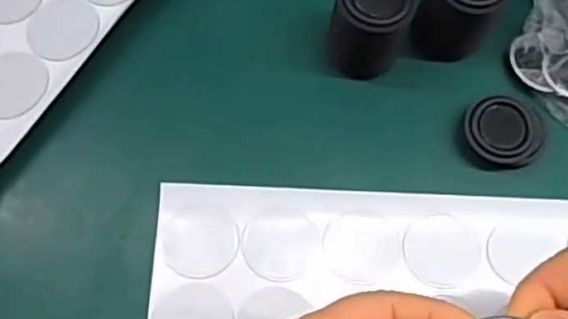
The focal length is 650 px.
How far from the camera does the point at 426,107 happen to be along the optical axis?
377mm

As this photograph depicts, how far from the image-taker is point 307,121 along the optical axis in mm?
373

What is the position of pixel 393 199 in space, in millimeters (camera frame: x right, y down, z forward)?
(57, 21, 337)

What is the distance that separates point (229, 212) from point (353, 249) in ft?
0.22

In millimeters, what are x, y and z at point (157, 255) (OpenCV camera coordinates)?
(-64, 49, 330)

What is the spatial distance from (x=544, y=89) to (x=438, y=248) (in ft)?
0.35

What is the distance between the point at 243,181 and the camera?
1.188 feet

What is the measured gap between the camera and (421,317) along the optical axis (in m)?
0.25

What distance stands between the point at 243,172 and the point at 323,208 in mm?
53

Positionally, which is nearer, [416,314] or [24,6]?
[416,314]

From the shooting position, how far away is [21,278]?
32.2 centimetres

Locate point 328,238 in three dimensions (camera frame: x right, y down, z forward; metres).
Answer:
(0.023, 0.041, 0.333)

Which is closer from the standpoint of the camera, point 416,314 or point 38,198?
point 416,314

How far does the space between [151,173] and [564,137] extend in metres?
0.22

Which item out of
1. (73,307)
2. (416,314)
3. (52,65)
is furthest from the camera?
(52,65)

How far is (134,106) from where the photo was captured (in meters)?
0.35

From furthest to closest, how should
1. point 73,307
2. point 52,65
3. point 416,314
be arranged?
1. point 52,65
2. point 73,307
3. point 416,314

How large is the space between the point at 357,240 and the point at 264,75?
0.11 meters

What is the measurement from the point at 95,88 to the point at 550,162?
0.823 feet

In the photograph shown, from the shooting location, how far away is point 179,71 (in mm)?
356

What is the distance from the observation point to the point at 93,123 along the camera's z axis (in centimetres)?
34.3

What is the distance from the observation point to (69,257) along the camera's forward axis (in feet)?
1.07
